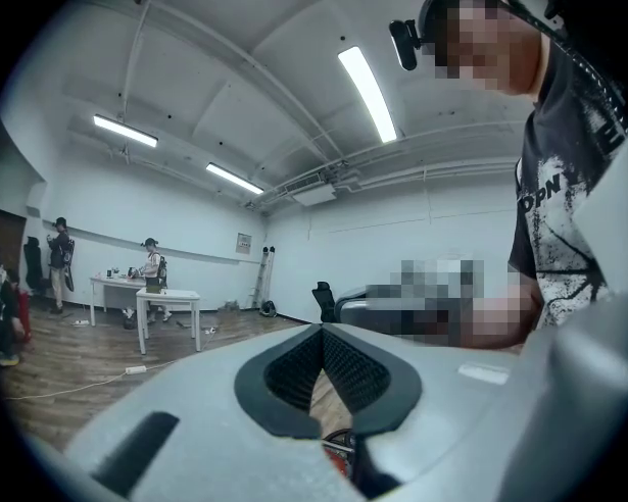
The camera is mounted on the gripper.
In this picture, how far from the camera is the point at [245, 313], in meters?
Approx. 3.99 meters.

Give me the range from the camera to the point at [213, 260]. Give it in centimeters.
Approx. 371 centimeters.

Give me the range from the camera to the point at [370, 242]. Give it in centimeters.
Approx. 291 centimeters.

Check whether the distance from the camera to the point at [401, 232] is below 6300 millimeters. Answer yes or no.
Yes.

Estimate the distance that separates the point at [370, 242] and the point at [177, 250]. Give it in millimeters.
Approx. 4353 millimeters.

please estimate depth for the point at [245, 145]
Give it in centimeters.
Approx. 254 centimeters.

